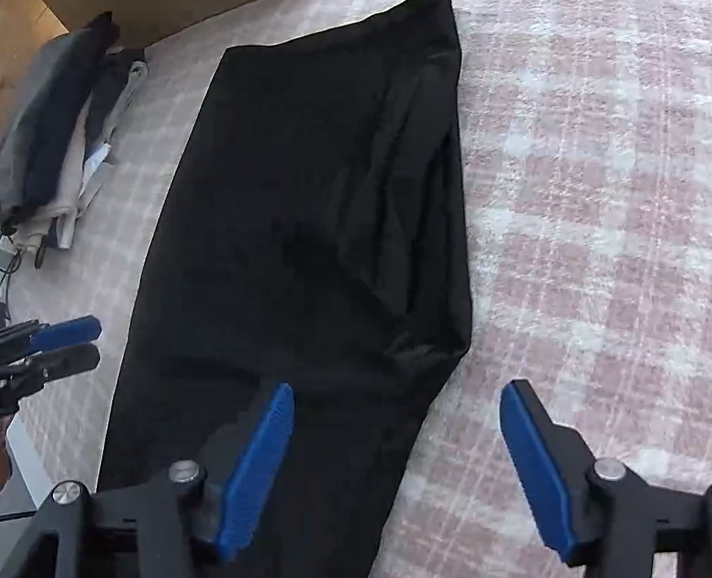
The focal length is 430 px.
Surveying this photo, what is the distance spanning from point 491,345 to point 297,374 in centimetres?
8.6

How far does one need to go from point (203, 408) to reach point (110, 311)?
0.517 ft

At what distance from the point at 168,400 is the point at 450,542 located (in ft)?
0.560

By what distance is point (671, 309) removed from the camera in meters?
0.116

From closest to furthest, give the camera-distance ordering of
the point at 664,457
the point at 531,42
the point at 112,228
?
the point at 664,457 → the point at 531,42 → the point at 112,228

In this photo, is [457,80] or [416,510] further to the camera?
[457,80]

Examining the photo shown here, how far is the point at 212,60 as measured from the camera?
0.340 meters

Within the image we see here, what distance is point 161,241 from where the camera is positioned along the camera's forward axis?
0.867 ft

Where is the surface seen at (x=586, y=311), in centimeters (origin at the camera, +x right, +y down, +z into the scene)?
(8.0, 0.9, 13.3)

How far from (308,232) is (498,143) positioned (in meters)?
0.099

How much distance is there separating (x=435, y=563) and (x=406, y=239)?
13.3 centimetres

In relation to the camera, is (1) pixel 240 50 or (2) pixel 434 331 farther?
(1) pixel 240 50

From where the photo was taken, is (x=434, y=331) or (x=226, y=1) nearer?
(x=434, y=331)

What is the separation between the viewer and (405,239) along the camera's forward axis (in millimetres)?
178

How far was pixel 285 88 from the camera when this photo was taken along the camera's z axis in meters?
0.251

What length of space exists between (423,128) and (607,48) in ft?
0.328

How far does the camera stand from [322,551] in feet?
0.511

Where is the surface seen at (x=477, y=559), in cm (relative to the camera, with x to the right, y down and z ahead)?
(4.1, 9.9, 12.7)

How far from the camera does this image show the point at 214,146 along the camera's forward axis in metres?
0.267

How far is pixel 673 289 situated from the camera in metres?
0.117

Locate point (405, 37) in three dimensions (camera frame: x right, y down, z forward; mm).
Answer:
(25, -142, 208)

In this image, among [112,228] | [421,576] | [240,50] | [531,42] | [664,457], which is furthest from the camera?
[112,228]

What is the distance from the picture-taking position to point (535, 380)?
13.7cm
